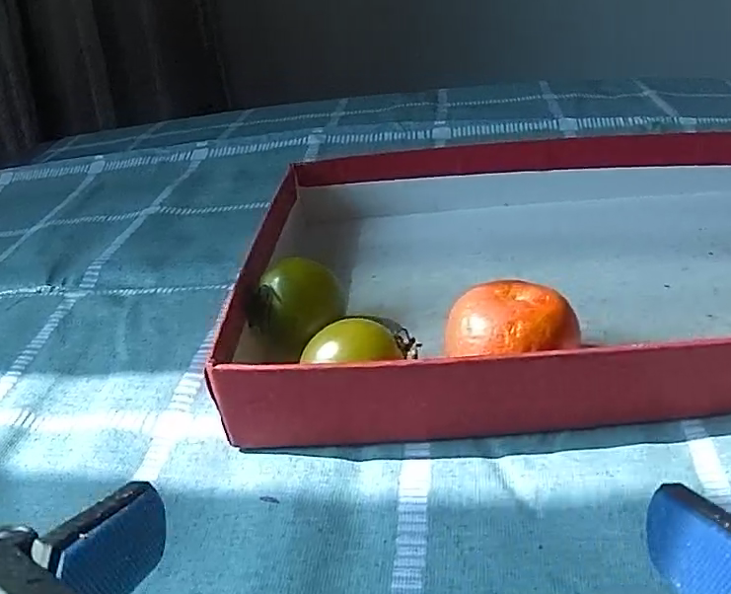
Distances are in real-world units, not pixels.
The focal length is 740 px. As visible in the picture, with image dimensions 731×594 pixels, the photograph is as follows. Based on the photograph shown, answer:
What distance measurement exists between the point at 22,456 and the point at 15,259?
0.664 ft

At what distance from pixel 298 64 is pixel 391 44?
7.03 inches

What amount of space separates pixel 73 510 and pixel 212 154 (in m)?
0.36

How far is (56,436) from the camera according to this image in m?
0.25

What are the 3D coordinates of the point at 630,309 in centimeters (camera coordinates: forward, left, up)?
(27.8, -10.5, -0.5)

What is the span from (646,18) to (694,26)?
0.08 meters

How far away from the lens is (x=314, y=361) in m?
0.23

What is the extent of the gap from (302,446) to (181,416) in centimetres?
5.2

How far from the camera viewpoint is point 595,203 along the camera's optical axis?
0.36m

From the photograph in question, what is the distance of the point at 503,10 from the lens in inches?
44.06

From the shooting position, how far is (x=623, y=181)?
0.37m

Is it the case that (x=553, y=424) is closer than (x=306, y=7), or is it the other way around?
(x=553, y=424)

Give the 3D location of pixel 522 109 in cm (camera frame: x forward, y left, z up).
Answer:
(55.5, -12.2, 14.8)

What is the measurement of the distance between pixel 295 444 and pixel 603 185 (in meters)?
0.23

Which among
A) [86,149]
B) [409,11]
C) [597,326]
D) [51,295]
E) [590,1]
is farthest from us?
[409,11]

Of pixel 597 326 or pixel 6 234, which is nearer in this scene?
pixel 597 326

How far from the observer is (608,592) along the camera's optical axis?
16.7 centimetres

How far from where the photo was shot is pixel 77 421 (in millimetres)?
258

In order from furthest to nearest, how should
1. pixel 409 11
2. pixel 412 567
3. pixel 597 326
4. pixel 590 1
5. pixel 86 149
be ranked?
pixel 409 11, pixel 590 1, pixel 86 149, pixel 597 326, pixel 412 567

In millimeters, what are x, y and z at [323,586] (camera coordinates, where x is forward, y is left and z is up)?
(181, 12, -75)

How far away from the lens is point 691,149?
35.9cm

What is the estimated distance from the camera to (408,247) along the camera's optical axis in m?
0.35

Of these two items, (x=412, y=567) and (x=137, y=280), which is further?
(x=137, y=280)
